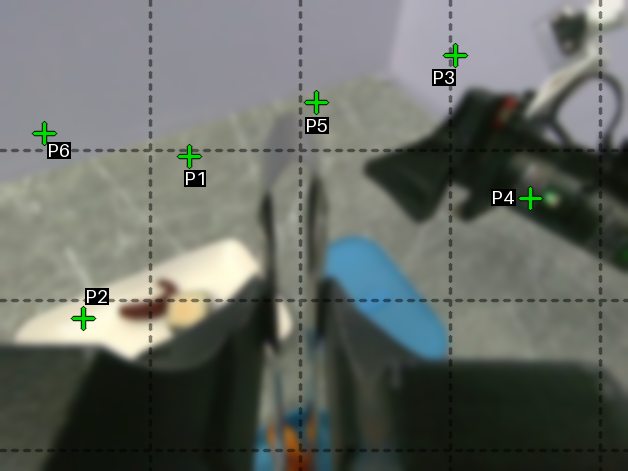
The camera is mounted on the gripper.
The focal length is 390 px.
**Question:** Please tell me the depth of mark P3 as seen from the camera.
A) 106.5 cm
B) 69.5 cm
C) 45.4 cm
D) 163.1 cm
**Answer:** B

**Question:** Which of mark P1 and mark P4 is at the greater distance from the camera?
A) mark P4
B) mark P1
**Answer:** B

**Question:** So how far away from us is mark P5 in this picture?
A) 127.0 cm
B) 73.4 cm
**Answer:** B

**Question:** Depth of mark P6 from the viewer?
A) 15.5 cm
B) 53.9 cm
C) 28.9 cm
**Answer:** B

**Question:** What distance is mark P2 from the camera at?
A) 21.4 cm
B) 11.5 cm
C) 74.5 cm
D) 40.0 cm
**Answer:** D

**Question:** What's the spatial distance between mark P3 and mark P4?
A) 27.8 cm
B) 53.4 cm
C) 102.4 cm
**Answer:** B

